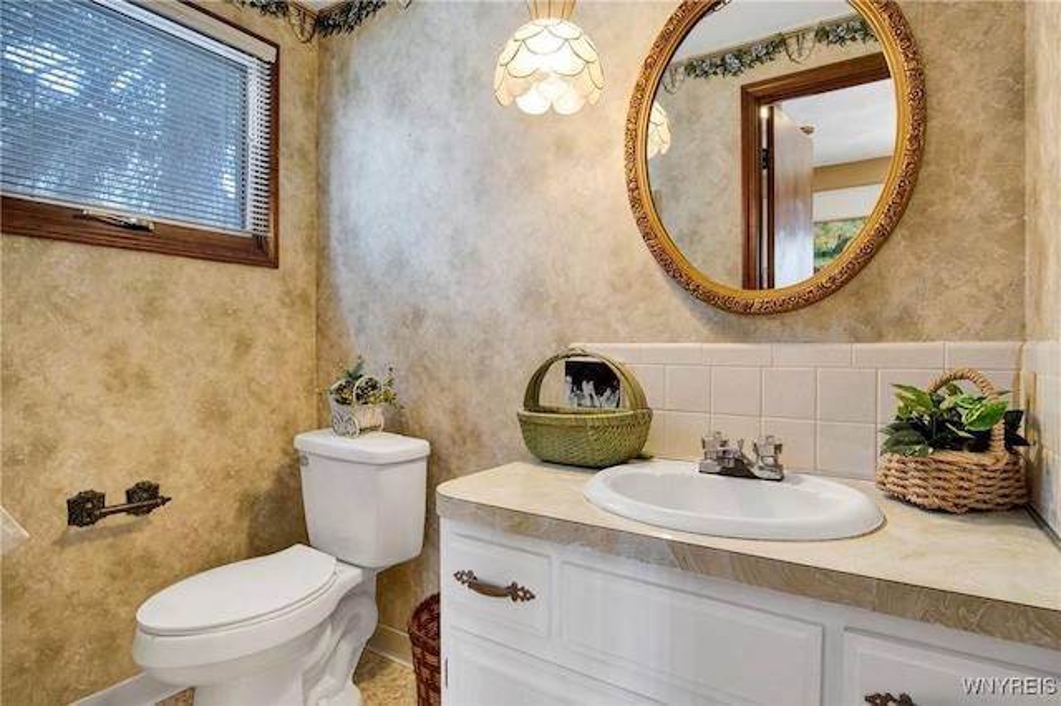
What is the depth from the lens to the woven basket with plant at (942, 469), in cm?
95.5
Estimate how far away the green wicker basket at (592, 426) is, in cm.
130.7
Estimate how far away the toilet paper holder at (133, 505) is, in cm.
161.2
